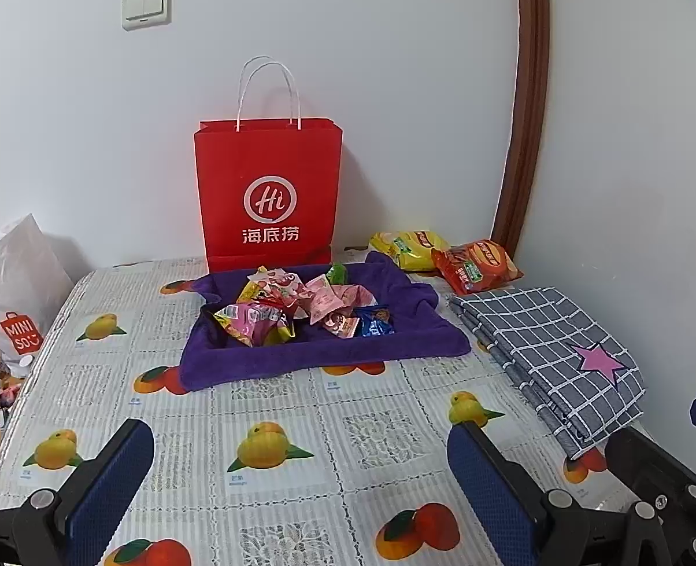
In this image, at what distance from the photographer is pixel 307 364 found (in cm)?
43.4

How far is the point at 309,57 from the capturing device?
1.827 feet

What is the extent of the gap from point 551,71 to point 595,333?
585 millimetres

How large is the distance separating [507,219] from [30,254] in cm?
105.6

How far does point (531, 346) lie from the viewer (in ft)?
1.579

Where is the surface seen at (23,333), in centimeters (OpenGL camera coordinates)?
(-62.7, -8.0, -47.0)

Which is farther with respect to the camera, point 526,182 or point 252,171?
point 526,182

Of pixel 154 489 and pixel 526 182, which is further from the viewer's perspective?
pixel 526 182

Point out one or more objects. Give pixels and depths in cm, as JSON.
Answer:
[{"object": "purple towel", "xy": [324, 344], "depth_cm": 43.6}, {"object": "red paper bag", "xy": [268, 191], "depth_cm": 54.3}, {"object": "small snack packets", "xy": [300, 304], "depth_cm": 49.0}]

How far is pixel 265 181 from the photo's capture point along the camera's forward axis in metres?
0.533

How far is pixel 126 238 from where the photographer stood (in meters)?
0.619

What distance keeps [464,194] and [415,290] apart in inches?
14.71

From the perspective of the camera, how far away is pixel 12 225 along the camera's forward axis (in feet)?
1.588

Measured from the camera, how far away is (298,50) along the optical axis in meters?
0.544

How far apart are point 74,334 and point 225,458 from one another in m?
0.350

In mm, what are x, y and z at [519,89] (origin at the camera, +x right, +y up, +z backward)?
(422, 466, -686)

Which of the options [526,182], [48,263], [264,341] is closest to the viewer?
[264,341]

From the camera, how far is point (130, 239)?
0.623m
